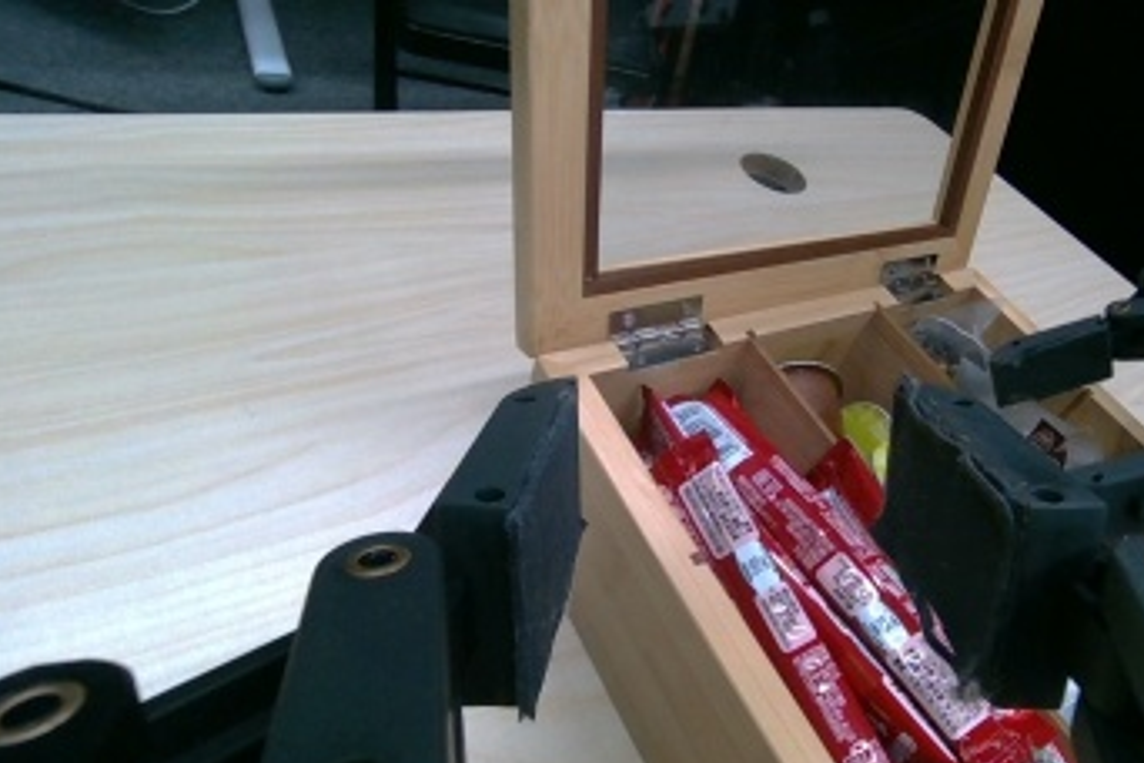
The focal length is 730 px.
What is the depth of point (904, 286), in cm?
31.8
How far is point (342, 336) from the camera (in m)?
0.300
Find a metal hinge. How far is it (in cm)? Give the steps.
Location: (657, 332)
Edge pixels: (652, 304), (664, 360)
Apparent size = sqrt((664 - 652)^2 + (360 - 304)^2) = 57 px
True size ≈ 1.9 cm
Depth = focal length * true size / apparent size = 730 * 1.9 / 57 = 24.3 cm
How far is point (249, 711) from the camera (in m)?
0.064
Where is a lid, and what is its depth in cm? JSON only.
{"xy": [747, 209], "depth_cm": 26.3}
